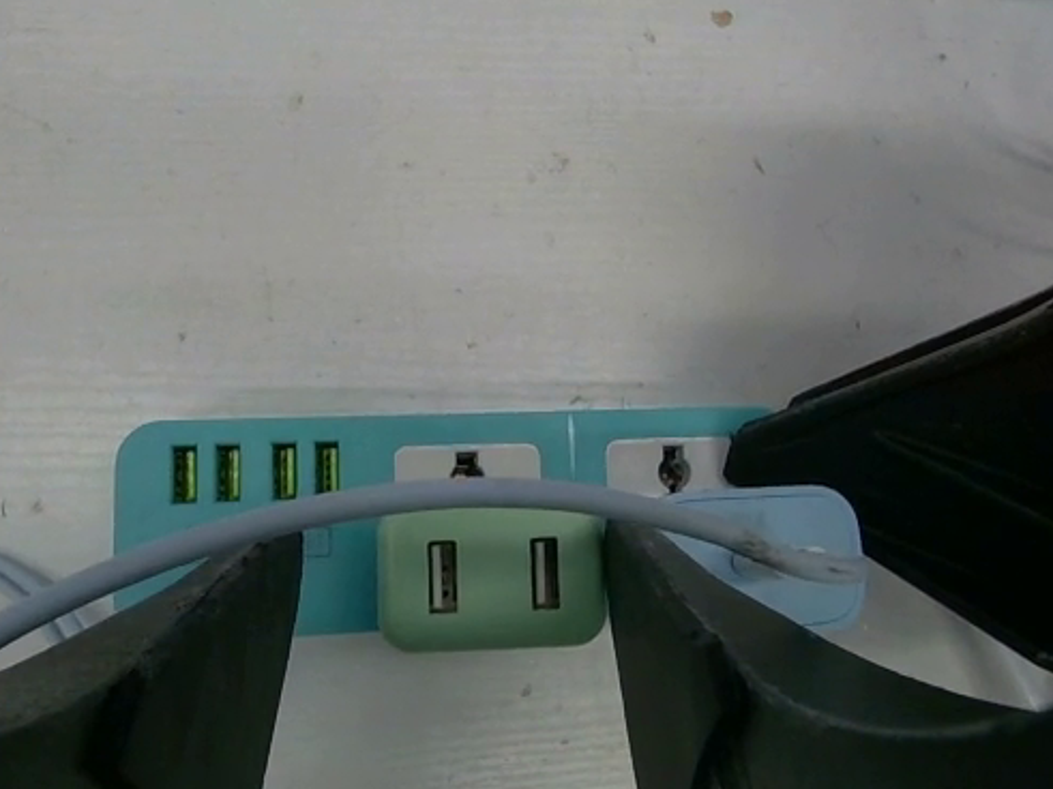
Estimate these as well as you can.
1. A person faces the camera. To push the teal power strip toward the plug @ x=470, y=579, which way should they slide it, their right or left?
Left.
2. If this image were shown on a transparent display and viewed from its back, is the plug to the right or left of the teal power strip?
Left.
